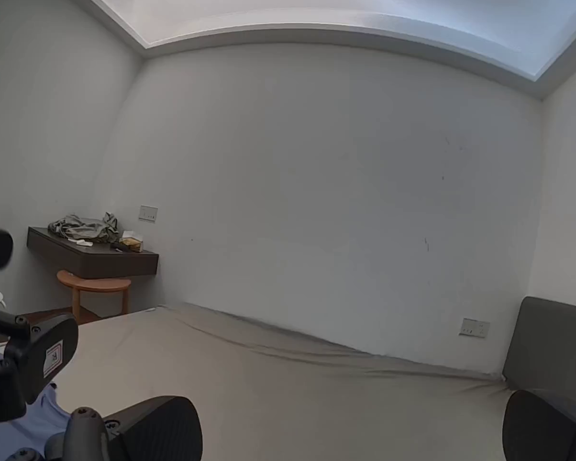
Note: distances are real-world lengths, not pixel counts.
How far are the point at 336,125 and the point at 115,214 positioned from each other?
1.743 m

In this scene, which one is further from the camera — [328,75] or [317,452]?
[328,75]

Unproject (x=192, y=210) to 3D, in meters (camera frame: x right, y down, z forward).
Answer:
(-0.619, -0.140, 1.710)

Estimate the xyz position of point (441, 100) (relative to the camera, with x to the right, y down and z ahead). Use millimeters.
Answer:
(885, -842, 1379)

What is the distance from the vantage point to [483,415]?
67.5 centimetres

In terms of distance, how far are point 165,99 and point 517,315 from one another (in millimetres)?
2851

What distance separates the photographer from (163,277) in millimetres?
1730

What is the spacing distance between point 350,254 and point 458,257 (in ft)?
1.972

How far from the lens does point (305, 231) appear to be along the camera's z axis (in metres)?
1.495

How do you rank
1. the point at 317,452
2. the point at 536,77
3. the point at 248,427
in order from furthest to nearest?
the point at 536,77 > the point at 248,427 > the point at 317,452

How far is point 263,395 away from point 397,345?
86.3 cm

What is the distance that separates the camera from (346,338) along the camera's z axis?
53.85 inches

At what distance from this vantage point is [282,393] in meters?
0.798

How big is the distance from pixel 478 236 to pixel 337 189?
2.753ft

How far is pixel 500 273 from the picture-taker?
117.7cm

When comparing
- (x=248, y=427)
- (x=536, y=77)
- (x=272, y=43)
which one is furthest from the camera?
(x=272, y=43)

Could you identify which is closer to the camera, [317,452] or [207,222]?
[317,452]

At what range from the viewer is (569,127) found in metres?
0.892

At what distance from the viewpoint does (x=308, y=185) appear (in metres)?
1.519

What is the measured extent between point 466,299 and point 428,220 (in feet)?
1.606

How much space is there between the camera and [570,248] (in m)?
0.808

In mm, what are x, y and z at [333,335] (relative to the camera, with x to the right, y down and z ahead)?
(236, 573, 1388)

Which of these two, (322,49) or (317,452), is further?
(322,49)
